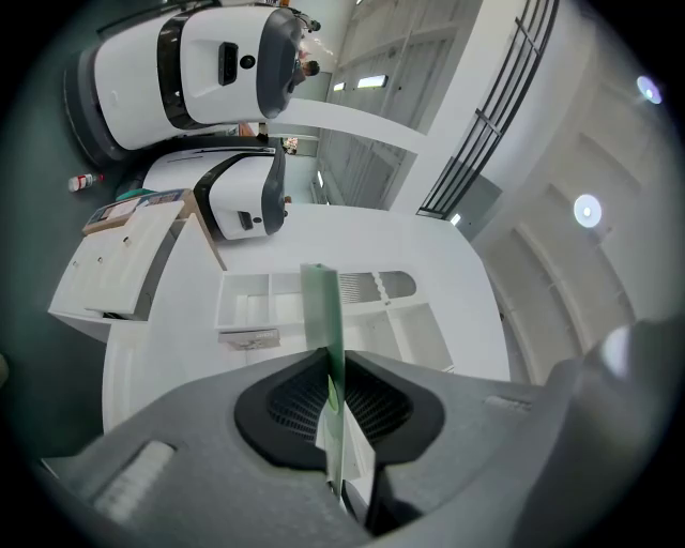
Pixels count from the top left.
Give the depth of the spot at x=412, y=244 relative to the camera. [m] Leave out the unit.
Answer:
1.723
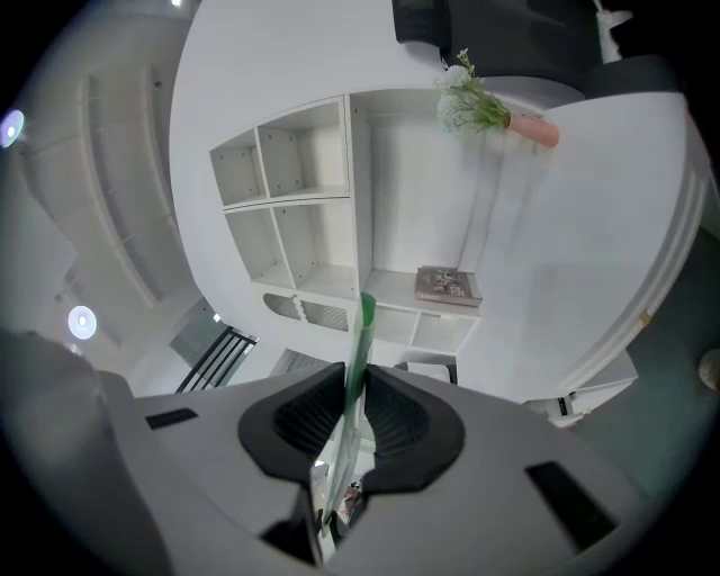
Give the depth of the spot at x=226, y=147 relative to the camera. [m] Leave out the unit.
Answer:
0.507
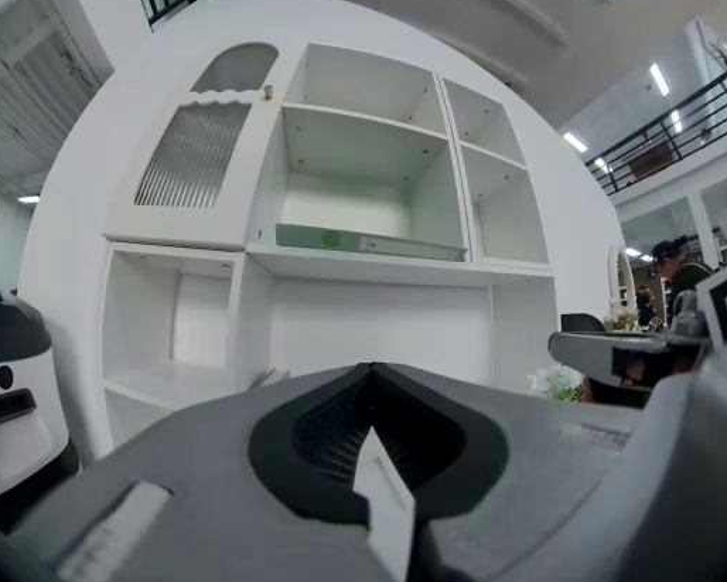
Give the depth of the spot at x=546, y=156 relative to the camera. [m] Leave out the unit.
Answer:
0.911
